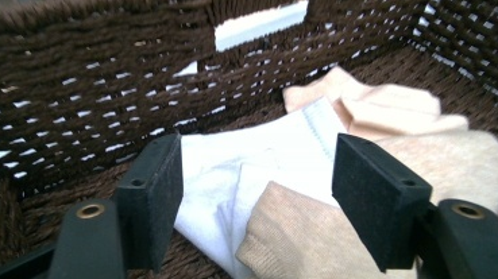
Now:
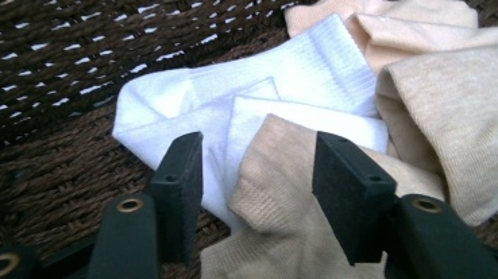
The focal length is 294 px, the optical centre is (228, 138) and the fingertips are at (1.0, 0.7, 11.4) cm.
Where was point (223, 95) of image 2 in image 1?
[230, 159]
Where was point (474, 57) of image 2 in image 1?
[432, 141]
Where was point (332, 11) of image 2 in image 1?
[322, 93]
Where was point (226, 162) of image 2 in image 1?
[233, 219]
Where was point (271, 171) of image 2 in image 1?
[272, 229]
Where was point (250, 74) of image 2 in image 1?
[253, 142]
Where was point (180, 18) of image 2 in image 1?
[198, 95]
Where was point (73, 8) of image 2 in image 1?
[117, 86]
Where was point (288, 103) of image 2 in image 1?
[285, 171]
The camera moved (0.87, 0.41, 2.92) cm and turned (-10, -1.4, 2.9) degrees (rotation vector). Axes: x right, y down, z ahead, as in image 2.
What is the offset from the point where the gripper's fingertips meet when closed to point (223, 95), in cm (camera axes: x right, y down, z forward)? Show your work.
In image 1: (230, 159)
Lens distortion: small
Without the rotation = (230, 159) rotated by (10, 1.4, -2.9) degrees = (237, 107)
Shift in x = 237 − 223 = 14 px
Pixels from centre = 237 − 228 = 9 px
Depth = (focal length × move right − pixels from centre × move ahead) / shift = (294 × 0.87 − 9 × 2.92) / 14 = (255.78 − 26.28) / 14 = 229.5 / 14 = 16.4 cm
Right of the camera = (x − centre x) × depth / focal length = (223 − 228) × 16.4 / 294 = -0.3 cm
Down from the camera = (y − centre y) × depth / focal length = (95 − 138) × 16.4 / 294 = -2.4 cm
Offset = (right, down, depth) − fingertips = (-0.3, -2.4, 16.4) − (1.0, 0.7, 11.4) = (-1.3, -3.1, 5.0) cm
Would closing now pinch that exact spot? no
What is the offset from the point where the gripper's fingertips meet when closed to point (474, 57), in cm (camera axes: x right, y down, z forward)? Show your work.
In image 1: (432, 141)
Lens distortion: small
Without the rotation = (432, 141) rotated by (10, 1.4, -2.9) degrees = (445, 78)
Shift in x = 445 − 474 = -29 px
Pixels from centre = 445 − 228 = 217 px
Depth = (focal length × move right − pixels from centre × move ahead) / shift = (294 × 0.87 − 217 × 2.92) / (-29) = (255.78 − 633.64) / (-29) = -377.86 / (-29) = 13.0 cm
Right of the camera ≈ 11.0 cm
Down from the camera ≈ -3.7 cm
Offset = (right, down, depth) − fingertips = (11.0, -3.7, 13.0) − (1.0, 0.7, 11.4) = (10.0, -4.4, 1.6) cm
Would closing now pinch that exact spot? no
